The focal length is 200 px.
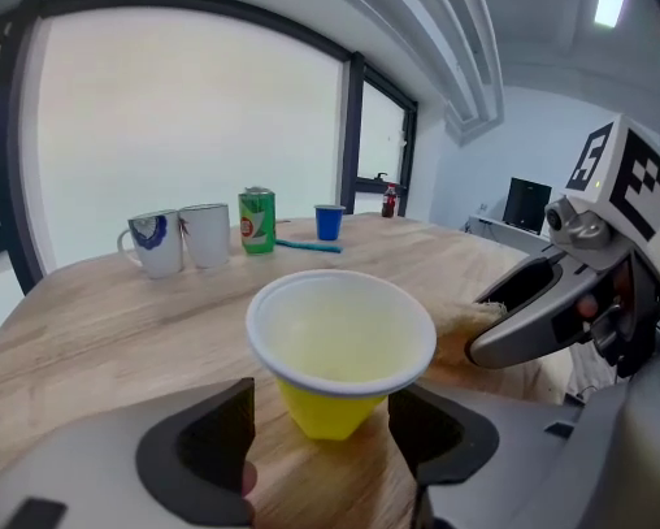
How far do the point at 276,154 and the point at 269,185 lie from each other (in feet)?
0.538

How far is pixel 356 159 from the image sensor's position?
1.242 m

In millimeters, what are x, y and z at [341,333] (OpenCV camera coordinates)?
(5, 31, 84)

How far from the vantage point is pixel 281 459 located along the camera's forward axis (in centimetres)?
7.1

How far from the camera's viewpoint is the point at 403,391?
6.6cm

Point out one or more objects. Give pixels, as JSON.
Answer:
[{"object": "cup", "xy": [342, 337]}]

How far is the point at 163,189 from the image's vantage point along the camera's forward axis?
2.014 feet

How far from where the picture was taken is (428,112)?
1.524 metres

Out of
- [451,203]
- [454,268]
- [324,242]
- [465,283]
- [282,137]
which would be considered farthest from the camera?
[451,203]

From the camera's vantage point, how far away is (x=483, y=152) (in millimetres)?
1931

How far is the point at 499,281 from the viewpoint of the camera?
150mm

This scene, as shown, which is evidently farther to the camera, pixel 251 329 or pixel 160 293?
pixel 160 293

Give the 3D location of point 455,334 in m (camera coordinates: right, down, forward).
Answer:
(0.093, 0.050, 0.126)

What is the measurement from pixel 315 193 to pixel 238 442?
1.251 meters

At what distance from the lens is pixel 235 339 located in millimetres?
151

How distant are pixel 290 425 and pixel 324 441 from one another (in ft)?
0.070

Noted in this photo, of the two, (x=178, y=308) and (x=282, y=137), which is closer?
(x=178, y=308)

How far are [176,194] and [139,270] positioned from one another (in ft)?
1.900
